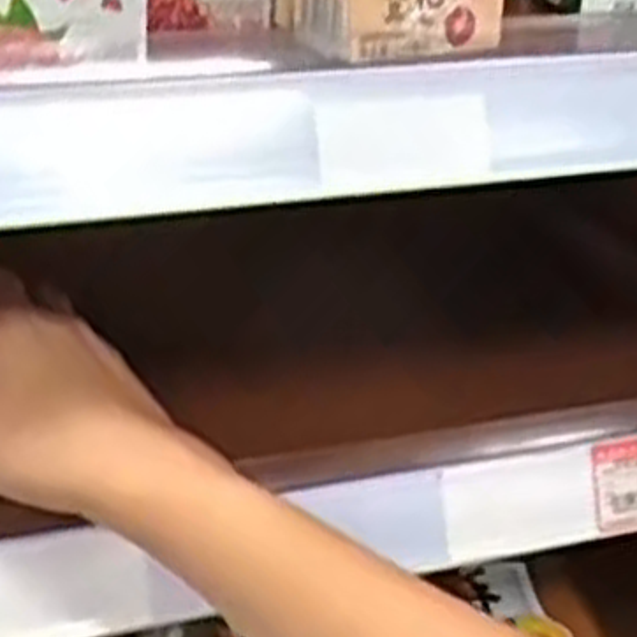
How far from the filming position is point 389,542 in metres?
0.56

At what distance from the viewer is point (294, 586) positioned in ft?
1.32

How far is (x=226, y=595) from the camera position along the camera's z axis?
41.9 centimetres

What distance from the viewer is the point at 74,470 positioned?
0.42 meters

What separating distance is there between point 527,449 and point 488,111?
167 mm

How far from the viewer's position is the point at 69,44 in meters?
0.41

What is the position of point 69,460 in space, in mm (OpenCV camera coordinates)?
(-80, 45, 422)

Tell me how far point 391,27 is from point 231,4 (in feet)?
0.22

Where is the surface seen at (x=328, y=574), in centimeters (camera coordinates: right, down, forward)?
(0.3, 7.8, 40.2)

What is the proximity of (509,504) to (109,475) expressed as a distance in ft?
0.66

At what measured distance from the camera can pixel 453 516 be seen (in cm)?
54.7

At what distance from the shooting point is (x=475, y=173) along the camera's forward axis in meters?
0.47

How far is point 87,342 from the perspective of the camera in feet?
1.58

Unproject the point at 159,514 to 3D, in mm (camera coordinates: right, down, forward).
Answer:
(-50, 62, 417)

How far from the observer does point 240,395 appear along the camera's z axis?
654 millimetres
